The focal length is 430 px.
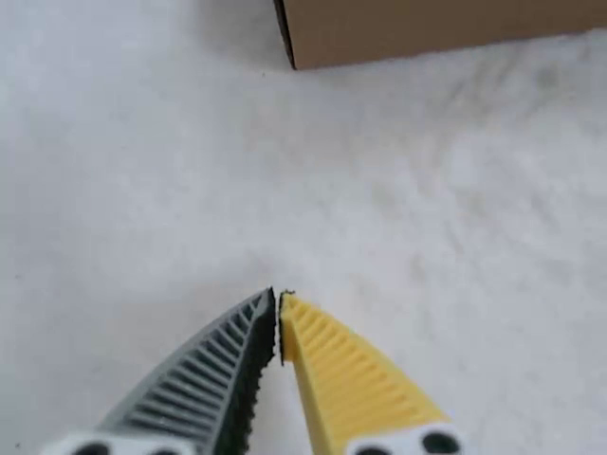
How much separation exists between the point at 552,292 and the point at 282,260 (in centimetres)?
9.0

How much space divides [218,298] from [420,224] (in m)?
0.07

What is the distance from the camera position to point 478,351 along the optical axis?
140mm

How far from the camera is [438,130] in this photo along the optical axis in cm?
15.3

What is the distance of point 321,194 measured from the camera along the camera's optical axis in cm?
15.2

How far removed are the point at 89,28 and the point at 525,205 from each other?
0.18 metres

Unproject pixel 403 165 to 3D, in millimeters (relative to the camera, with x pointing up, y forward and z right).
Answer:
(22, 152, 34)

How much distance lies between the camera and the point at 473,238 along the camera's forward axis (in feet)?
0.48

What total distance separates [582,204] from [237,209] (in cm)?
11.8

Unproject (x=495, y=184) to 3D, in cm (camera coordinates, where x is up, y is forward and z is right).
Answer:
(1.5, 14.9, 6.5)

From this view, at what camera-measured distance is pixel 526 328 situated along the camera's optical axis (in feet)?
0.46

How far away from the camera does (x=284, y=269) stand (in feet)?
0.49

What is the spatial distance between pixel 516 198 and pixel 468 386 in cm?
6.5

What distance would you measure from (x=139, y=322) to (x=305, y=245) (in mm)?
64

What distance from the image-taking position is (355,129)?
155mm

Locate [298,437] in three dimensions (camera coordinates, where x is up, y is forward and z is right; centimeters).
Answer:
(-6.7, 13.8, -0.3)

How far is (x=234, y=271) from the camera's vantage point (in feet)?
0.49

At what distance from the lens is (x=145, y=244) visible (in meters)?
0.15
